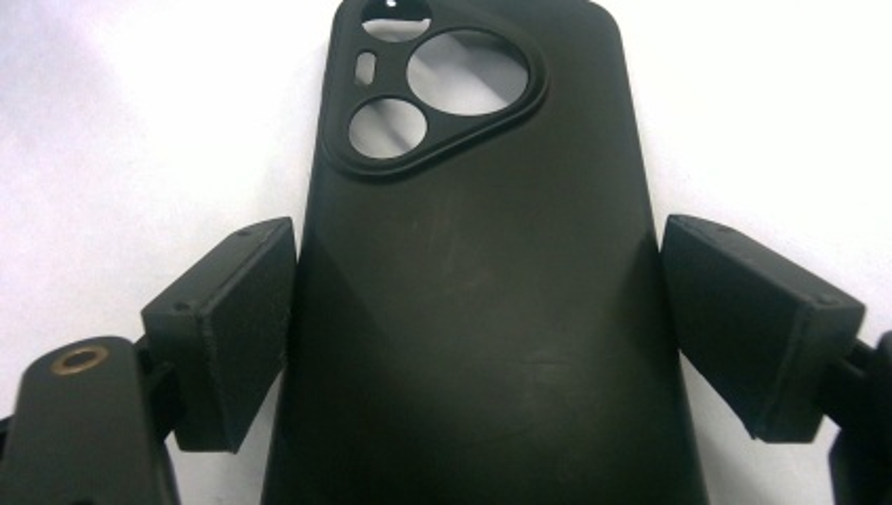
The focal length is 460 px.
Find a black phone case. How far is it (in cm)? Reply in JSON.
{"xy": [484, 388], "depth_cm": 7.7}
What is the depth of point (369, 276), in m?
0.085
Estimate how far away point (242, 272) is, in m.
0.069
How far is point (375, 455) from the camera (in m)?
0.074
